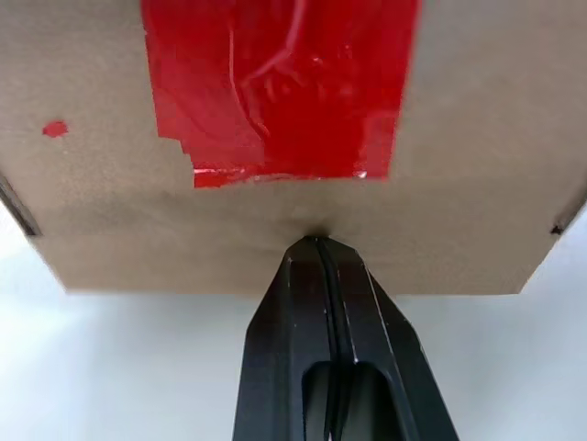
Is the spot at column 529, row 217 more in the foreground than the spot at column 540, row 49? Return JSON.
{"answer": false}

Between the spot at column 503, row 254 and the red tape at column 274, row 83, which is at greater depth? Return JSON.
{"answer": "spot at column 503, row 254"}

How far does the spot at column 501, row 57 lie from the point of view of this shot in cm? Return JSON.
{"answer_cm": 6.2}

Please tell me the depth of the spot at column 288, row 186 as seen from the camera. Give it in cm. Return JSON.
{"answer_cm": 7.7}

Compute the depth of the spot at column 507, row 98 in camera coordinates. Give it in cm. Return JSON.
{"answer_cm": 6.5}

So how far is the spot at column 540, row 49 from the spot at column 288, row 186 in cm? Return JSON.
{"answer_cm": 5.1}

